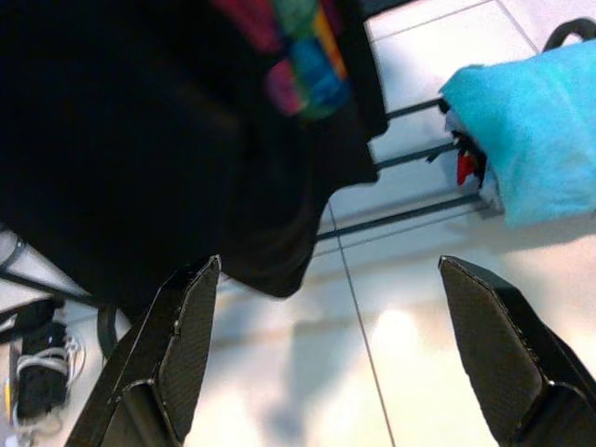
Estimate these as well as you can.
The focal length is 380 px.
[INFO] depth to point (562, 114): 0.545 meters
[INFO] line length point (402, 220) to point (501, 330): 0.687 meters
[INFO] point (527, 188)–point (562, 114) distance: 0.117 meters
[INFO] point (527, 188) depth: 0.554 meters
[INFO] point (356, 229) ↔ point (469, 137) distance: 0.267 meters
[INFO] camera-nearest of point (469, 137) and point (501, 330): Point (501, 330)
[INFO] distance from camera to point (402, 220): 0.746 meters
